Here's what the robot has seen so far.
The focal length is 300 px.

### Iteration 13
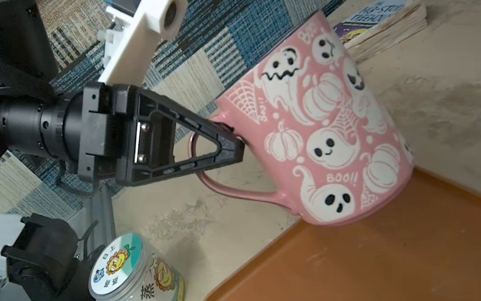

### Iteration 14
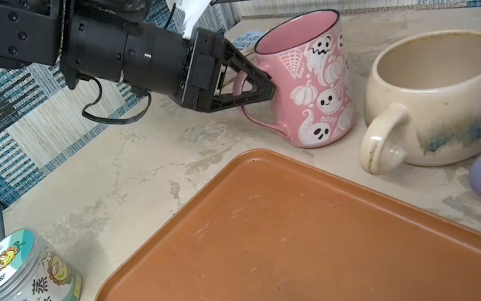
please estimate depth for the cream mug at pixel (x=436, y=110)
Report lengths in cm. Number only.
26.9
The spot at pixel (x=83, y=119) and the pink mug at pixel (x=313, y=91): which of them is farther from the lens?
spot at pixel (x=83, y=119)
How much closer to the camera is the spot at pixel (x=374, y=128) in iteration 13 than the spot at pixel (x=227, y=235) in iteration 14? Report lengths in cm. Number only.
12.3
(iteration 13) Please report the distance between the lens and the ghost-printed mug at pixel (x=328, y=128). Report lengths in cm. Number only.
19.7
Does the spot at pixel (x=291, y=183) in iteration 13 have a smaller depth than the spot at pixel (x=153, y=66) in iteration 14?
Yes.
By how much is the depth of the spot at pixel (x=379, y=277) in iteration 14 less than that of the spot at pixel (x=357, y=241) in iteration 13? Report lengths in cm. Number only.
5.9
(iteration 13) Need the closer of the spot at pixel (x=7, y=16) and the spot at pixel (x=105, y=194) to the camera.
spot at pixel (x=7, y=16)
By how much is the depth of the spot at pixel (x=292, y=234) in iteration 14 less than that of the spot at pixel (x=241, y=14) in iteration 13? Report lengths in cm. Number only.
40.2
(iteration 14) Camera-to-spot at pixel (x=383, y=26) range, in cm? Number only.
54.3
